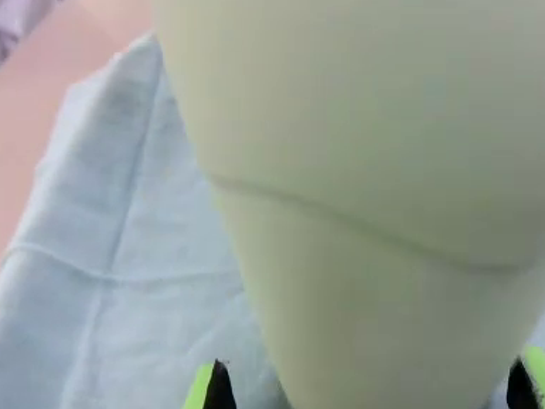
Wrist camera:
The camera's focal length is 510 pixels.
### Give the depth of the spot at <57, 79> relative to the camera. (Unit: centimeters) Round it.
37

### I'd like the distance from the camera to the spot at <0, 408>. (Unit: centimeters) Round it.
15

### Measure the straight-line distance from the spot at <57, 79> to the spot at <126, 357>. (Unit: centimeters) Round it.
27

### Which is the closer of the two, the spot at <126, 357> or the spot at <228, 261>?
spot at <126, 357>

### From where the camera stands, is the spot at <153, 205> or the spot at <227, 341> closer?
spot at <227, 341>

